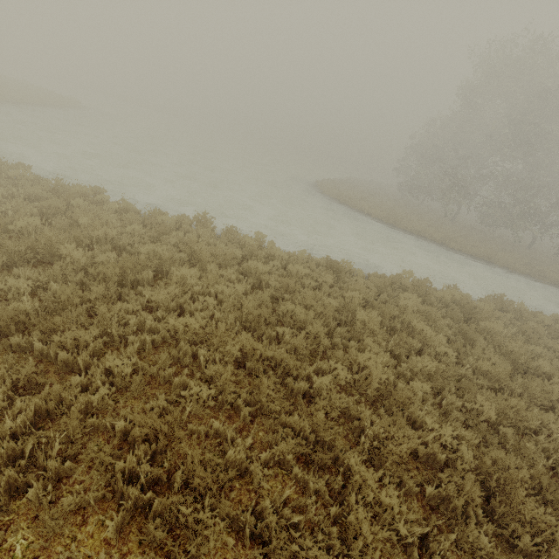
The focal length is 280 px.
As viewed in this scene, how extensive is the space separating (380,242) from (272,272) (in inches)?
427

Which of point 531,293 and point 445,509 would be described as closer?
point 445,509

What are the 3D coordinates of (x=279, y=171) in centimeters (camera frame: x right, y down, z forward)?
(5, -1246, 3228)

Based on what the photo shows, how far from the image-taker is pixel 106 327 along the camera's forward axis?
190 inches

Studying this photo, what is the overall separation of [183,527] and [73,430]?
1733 mm

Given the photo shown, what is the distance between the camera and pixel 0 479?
2758mm

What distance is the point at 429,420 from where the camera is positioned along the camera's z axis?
16.0 feet

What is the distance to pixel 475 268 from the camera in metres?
17.7

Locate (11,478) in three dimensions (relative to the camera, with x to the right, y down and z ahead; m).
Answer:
(-2.70, 2.01, 2.82)

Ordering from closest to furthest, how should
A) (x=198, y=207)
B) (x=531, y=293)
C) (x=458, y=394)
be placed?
(x=458, y=394), (x=198, y=207), (x=531, y=293)

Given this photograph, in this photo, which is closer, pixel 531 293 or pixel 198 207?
pixel 198 207

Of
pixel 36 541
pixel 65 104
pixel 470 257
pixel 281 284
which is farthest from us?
pixel 65 104

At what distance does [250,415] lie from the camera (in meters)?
4.46

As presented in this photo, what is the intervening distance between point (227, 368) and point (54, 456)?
2.19m

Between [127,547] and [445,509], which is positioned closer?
[127,547]

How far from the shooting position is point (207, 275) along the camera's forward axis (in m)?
7.05

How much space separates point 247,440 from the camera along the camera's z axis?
3.84 metres

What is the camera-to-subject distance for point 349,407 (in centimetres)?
492

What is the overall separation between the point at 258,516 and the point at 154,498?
1215 mm

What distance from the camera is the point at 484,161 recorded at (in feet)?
93.3
